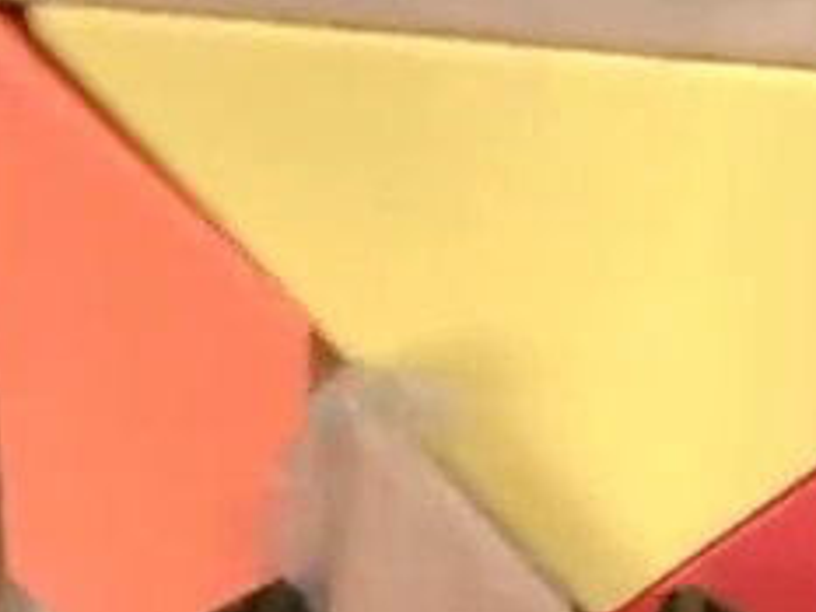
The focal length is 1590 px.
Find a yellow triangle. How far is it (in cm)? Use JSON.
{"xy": [667, 274], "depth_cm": 13.4}
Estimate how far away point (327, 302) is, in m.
0.133
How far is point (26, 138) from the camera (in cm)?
12.7
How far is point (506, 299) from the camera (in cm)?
13.4
